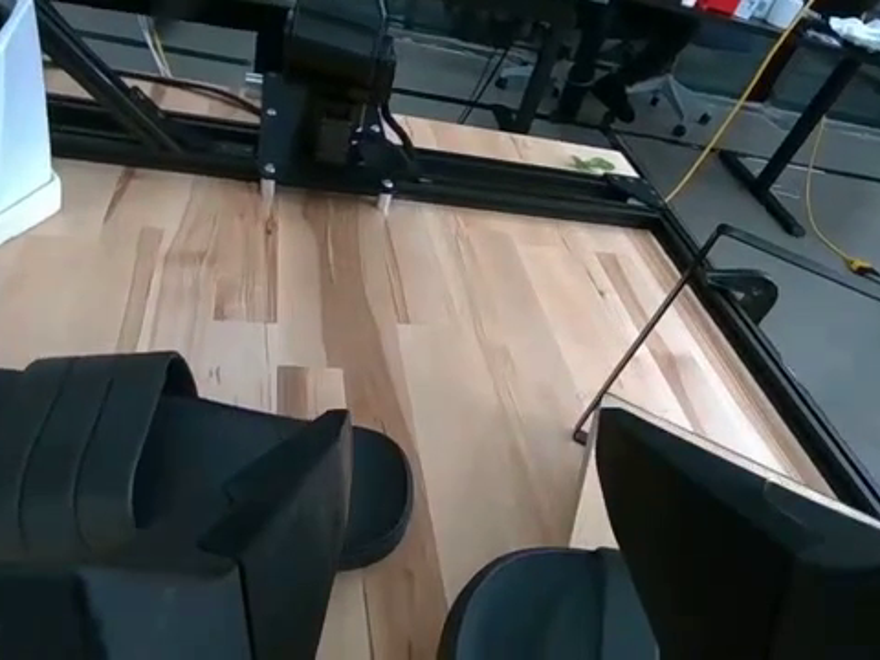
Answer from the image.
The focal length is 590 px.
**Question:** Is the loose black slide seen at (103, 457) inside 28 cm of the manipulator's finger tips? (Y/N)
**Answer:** Y

